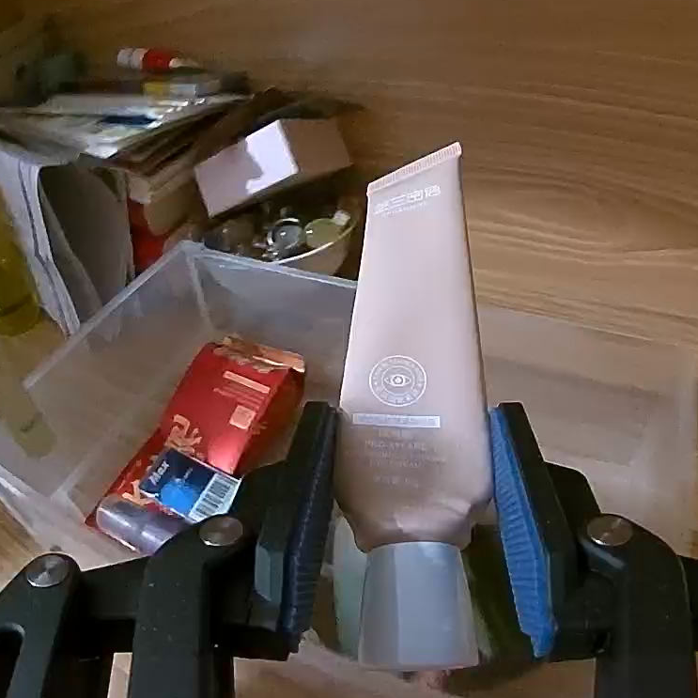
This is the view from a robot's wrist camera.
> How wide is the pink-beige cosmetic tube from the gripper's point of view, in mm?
About 30 mm
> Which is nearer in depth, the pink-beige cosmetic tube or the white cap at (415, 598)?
The white cap
